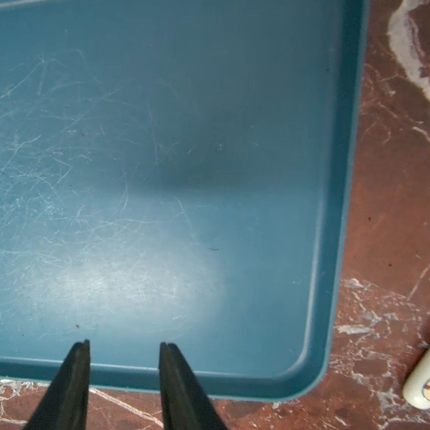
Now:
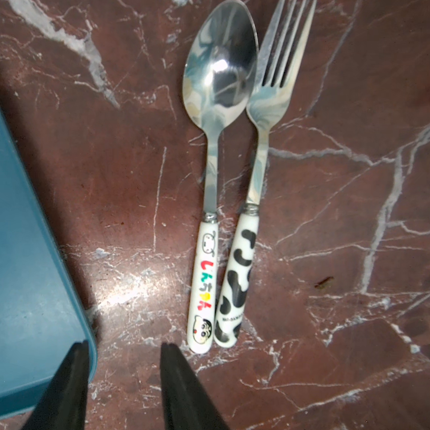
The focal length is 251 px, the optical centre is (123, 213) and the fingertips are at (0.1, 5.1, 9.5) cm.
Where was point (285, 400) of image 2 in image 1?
out of view
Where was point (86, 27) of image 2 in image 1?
out of view
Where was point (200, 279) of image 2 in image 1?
out of view
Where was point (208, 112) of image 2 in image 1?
out of view
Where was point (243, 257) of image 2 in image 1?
out of view
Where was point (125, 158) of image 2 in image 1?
[425, 209]
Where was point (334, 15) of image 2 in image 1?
out of view
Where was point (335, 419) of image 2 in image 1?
out of view
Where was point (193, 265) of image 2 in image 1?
out of view
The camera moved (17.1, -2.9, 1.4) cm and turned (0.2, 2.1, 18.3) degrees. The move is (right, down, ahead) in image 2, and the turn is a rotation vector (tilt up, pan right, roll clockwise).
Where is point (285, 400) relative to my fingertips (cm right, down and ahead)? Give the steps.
In image 1: out of view, so can't triangulate
Estimated depth ≈ 17.9 cm
Right of the camera ≈ 11.6 cm
Down from the camera ≈ 12.4 cm
From the fingertips = (right, down, depth) - fingertips = (11.6, 12.4, 17.9) - (0.1, 5.1, 9.5) = (11.5, 7.3, 8.4) cm
If I closed now, would that point be between the fingertips? no
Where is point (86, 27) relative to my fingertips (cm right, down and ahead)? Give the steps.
In image 1: out of view, so can't triangulate
Estimated depth ≈ 13.5 cm
Right of the camera ≈ -2.0 cm
Down from the camera ≈ -9.4 cm
From the fingertips = (right, down, depth) - fingertips = (-2.0, -9.4, 13.5) - (0.1, 5.1, 9.5) = (-2.1, -14.5, 4.0) cm
If I closed now, would that point be between the fingertips? no
